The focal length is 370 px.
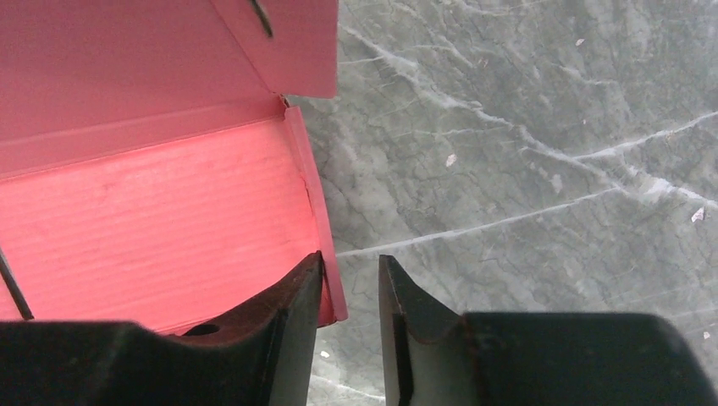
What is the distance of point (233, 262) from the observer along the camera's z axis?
160 mm

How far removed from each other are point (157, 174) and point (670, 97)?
0.232 m

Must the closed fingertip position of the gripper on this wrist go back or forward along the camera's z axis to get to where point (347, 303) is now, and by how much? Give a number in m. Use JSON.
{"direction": "forward", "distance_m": 0.022}

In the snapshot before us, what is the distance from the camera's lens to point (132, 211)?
0.151 meters

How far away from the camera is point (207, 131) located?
0.147m

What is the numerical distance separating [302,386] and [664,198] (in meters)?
0.195

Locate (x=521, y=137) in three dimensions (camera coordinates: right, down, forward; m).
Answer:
(0.070, -0.029, 0.164)

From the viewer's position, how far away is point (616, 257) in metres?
0.189

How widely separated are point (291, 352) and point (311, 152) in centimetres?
8.3

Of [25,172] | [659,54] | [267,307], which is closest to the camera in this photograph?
[267,307]

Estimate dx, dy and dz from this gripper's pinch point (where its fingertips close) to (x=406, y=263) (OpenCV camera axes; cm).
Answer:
(2.5, 1.0, 2.2)

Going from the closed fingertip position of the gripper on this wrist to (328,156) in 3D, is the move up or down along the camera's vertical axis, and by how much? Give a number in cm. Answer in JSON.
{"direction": "up", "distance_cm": 3.7}

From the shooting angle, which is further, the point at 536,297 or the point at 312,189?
the point at 536,297

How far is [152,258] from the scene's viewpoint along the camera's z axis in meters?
0.156

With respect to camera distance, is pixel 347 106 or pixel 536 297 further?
pixel 536 297

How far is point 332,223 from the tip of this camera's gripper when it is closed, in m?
0.017

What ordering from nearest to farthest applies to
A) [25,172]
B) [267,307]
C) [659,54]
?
[267,307]
[25,172]
[659,54]

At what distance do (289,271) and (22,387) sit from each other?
0.248 ft

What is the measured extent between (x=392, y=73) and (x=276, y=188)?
67 millimetres

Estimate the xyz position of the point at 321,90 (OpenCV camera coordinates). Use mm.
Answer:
(-16, -40, 133)

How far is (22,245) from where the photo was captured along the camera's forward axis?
0.147m

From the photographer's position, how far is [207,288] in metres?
0.161

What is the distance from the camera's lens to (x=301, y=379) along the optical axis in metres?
0.104

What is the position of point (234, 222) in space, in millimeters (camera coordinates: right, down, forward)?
(-56, 9, 157)

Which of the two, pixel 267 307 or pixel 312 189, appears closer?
pixel 267 307

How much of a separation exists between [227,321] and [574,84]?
0.552 ft

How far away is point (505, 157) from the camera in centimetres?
16.6
